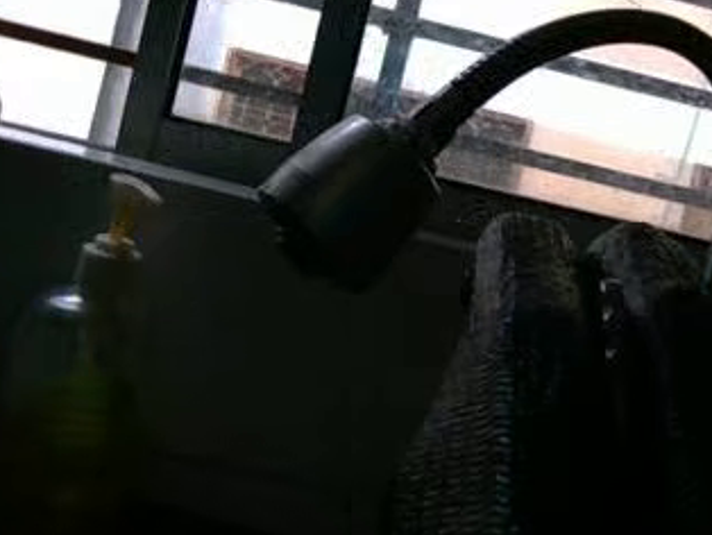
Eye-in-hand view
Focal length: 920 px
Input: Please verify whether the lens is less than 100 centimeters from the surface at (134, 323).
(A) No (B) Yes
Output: B
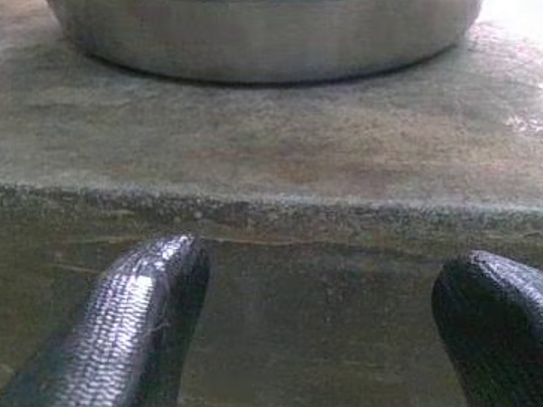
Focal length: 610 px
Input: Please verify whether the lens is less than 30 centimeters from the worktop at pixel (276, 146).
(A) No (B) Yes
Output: B
